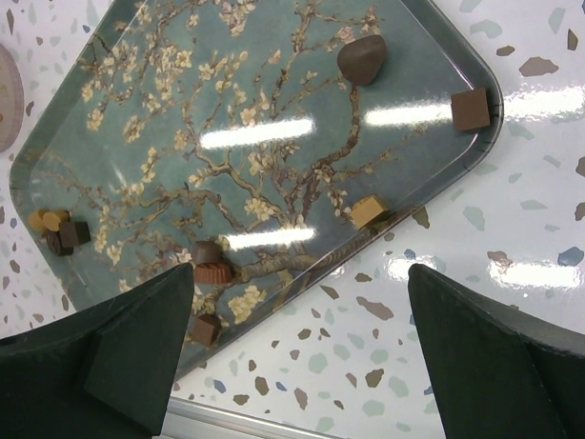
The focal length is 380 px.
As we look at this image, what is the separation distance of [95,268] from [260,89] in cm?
27.3

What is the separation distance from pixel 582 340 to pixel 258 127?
0.895 feet

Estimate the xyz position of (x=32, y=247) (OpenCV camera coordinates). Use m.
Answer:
(-0.321, 0.034, 0.467)

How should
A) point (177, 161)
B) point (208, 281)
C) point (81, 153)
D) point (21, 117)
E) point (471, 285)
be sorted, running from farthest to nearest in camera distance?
point (21, 117) → point (81, 153) → point (177, 161) → point (208, 281) → point (471, 285)

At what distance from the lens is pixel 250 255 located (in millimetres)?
330

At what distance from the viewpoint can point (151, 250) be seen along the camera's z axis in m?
0.38

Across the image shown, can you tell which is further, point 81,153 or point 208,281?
point 81,153

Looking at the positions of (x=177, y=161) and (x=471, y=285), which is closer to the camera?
(x=471, y=285)

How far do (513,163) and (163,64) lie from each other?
0.30 metres

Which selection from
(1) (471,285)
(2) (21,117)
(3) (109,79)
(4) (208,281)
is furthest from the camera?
(2) (21,117)

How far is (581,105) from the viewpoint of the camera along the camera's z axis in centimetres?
22.4

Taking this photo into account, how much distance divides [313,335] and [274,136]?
0.561 feet

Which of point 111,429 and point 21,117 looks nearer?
point 111,429

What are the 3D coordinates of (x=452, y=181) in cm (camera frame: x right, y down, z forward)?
(10.5, -2.5, 24.4)

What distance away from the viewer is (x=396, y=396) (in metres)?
0.30

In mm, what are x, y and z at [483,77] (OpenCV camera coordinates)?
(120, -89, 232)

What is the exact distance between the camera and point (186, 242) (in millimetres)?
356

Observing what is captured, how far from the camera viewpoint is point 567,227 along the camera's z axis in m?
0.23

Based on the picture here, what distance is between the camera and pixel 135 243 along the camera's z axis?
0.38m

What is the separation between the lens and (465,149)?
250mm

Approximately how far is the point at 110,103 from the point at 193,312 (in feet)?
0.73

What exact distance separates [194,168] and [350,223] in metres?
0.15

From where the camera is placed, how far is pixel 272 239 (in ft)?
1.04
